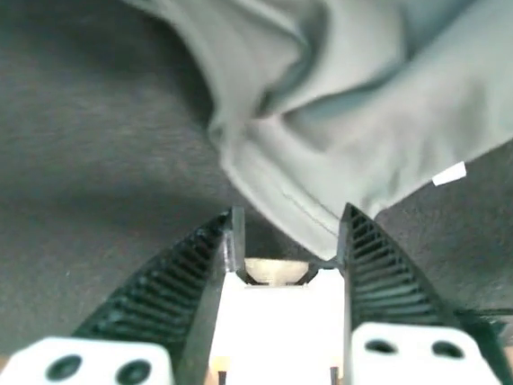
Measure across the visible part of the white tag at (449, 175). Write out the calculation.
Actual size ≈ 1.4 cm
Endpoints: (433, 183), (464, 168)
Size in pixels = √((464 − 433)² + (183 − 168)²) = 34 px
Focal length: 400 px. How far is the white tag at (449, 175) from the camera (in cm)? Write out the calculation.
Distance from the camera = focal length × actual size / size in pixels = 400 × 1.4 / 34 = 16.5 cm
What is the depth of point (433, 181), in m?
0.172
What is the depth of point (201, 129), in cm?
16.6
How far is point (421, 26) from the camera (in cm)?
14.1
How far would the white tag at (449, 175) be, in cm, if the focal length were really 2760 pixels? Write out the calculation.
Distance from the camera = focal length × actual size / size in pixels = 2760 × 1.4 / 34 = 113.6 cm
